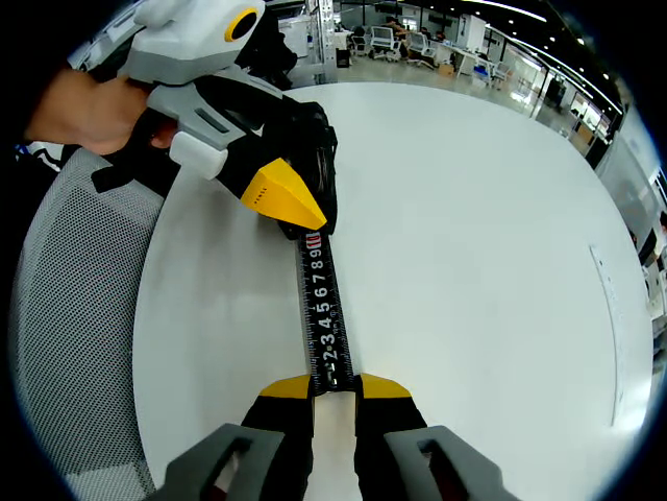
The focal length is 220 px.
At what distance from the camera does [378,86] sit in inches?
13.46

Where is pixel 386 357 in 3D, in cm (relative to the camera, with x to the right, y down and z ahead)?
(3.2, 5.9, 13.1)

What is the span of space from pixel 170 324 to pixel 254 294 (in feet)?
0.290

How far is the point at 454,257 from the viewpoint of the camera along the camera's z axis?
15.8 cm

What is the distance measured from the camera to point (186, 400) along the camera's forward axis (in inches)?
4.70

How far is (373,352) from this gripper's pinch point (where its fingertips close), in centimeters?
2.2

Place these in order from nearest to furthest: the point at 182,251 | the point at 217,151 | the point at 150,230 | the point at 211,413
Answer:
the point at 217,151 < the point at 211,413 < the point at 182,251 < the point at 150,230

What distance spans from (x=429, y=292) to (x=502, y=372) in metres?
0.090

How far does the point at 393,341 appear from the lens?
0.136 meters

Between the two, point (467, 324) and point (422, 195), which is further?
point (422, 195)

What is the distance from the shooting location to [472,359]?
0.125 metres

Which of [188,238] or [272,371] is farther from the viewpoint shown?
[188,238]

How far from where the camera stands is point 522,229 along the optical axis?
0.166 meters

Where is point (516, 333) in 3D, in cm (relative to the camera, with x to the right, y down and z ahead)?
(14.5, 5.5, 12.7)

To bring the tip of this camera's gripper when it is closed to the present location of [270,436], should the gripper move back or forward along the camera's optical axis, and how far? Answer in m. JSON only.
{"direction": "back", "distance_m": 0.074}

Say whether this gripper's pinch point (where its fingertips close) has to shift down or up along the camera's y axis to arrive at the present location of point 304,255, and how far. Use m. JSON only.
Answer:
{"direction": "up", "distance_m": 0.068}

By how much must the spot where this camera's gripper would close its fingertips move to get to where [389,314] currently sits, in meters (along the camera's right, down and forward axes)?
(0.032, -0.029, 0.018)

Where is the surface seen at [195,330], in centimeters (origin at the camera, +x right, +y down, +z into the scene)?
(-11.2, 5.2, 14.5)

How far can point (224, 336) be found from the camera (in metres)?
0.142

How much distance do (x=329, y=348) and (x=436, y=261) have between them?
103 mm

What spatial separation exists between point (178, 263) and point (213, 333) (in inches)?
3.27

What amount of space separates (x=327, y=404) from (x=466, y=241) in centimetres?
16.4

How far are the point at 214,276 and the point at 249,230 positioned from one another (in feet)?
0.165

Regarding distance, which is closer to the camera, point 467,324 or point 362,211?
point 467,324

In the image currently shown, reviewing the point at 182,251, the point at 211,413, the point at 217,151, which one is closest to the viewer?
the point at 217,151

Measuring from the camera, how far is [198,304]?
15.4 centimetres

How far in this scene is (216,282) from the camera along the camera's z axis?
161mm
